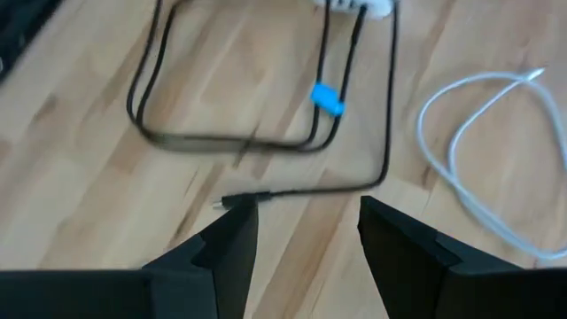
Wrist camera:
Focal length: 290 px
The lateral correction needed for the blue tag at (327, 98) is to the right.
